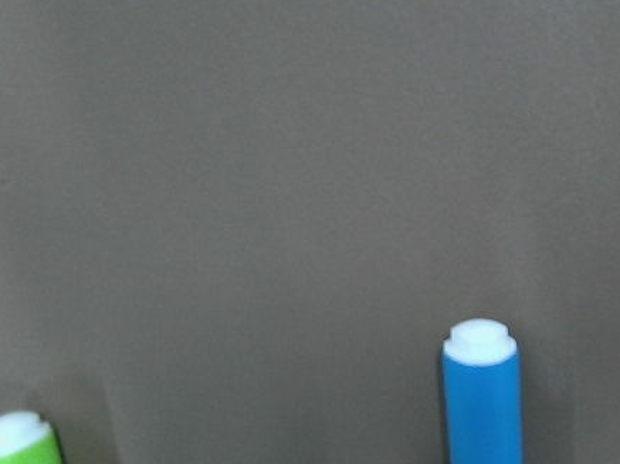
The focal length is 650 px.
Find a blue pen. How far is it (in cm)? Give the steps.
Pixel: (481, 375)
Edge pixels: (450, 457), (521, 454)
Span in the image = √((521 - 450)² + (457 - 454)²) = 71 px
True span ≈ 1.5 cm
Depth = focal length · true span / span in the image = 650 · 1.5 / 71 = 13.7 cm
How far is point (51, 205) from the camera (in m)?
0.145
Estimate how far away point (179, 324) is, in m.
0.148
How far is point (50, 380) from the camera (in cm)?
15.4
